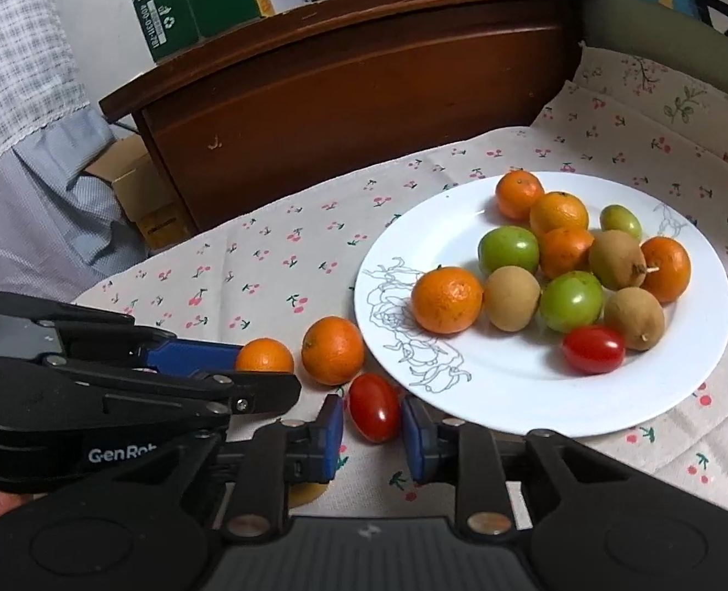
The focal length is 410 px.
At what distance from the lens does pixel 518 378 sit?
0.511 feet

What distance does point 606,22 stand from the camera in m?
0.270

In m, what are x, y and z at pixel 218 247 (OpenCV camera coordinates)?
(-0.122, -0.041, 0.328)

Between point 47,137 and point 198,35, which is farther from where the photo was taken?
point 47,137

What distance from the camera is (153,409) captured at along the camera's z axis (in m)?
0.100

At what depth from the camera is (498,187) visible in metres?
0.240

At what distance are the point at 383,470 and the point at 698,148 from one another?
29.6 centimetres

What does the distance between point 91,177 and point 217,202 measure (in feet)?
0.890

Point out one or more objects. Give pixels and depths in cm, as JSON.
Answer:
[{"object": "small brown fruit", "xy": [307, 495], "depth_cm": 14.5}, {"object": "loose tomato", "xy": [375, 407], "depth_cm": 15.2}, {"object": "white plate", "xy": [538, 401], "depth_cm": 14.3}]

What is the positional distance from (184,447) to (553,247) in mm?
177

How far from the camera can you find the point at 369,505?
0.140 metres

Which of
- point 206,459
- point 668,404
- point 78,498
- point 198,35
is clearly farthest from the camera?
point 198,35

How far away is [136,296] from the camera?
0.312 m

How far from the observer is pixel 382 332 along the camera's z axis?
18.9cm

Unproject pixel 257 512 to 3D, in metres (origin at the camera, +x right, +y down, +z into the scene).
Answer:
(-0.018, 0.036, 0.059)

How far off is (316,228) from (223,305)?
9.2 centimetres

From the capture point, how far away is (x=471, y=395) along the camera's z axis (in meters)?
0.151

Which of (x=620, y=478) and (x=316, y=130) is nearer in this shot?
(x=620, y=478)
